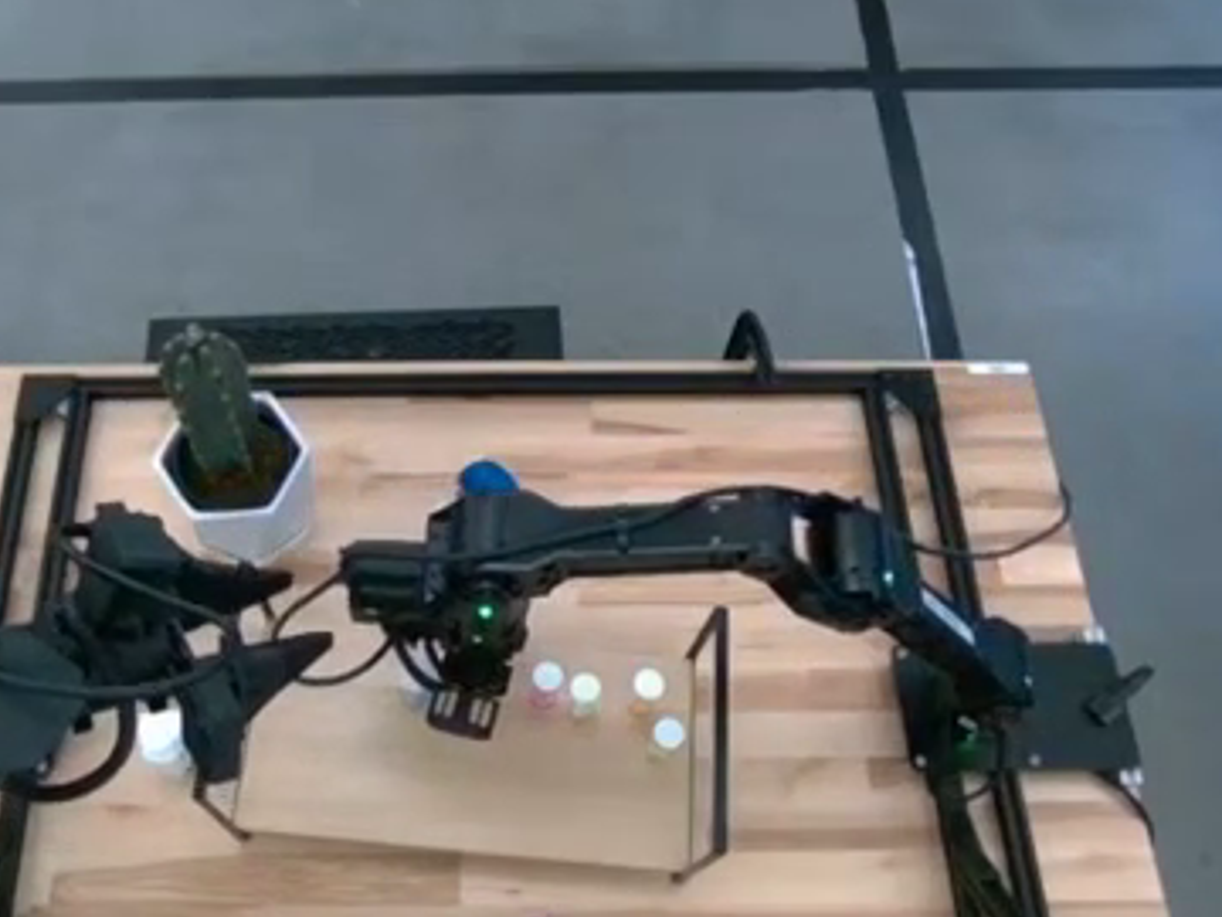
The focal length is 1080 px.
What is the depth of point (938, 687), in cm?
91.4
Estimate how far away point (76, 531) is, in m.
0.583
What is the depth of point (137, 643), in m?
0.563
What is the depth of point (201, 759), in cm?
54.3
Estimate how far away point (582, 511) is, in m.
0.745
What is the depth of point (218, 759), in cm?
54.6
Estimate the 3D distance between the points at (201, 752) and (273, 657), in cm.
7.2
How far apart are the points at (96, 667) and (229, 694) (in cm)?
8.0
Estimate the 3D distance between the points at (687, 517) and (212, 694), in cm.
34.5
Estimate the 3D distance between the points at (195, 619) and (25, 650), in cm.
17.6
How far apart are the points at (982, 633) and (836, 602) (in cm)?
24.5
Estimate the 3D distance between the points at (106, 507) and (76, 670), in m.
0.086
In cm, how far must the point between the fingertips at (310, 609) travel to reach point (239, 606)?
4.7
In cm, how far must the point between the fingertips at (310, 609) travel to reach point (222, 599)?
5.5
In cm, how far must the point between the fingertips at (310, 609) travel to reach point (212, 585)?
6.0
